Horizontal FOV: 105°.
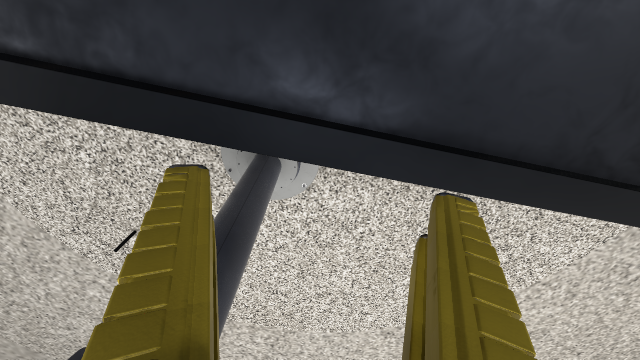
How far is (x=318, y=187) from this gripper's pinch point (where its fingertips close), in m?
1.34

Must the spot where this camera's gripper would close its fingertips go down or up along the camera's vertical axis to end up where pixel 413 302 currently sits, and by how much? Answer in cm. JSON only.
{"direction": "down", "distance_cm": 3.6}

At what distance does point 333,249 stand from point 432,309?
169.6 centimetres

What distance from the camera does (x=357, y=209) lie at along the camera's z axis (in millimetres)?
1551

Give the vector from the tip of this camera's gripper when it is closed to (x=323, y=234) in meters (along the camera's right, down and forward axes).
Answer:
(0.023, 0.348, 1.505)

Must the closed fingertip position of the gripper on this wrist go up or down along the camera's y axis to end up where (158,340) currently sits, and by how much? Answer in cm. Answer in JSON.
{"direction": "down", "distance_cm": 1.7}

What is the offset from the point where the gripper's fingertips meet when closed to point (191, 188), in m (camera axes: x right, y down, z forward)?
(-0.057, -0.014, -0.037)

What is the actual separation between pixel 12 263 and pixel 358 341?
9.183 ft

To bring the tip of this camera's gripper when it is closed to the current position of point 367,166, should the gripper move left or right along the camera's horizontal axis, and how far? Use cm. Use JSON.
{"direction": "right", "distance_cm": 8.2}

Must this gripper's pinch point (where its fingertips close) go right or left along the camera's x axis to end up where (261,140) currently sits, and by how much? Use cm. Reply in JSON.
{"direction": "left", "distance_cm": 9.6}

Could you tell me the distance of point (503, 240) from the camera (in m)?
1.65

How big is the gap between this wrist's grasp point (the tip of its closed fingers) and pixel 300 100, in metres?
0.31

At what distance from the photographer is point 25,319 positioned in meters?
2.16

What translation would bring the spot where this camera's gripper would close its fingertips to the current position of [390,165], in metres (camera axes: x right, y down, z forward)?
(0.121, -0.043, 0.276)

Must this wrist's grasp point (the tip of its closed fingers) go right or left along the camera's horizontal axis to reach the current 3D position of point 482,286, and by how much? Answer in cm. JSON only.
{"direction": "right", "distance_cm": 5.1}

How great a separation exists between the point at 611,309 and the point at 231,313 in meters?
3.06

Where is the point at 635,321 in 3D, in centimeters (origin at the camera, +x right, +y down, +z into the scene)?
(258.9, 116.1, 202.0)

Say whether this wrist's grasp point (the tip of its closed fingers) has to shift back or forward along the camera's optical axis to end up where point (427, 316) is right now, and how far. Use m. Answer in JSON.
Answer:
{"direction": "back", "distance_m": 0.066}

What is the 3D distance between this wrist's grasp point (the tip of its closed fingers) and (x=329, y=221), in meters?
1.48

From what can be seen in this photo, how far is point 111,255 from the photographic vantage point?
1.78m
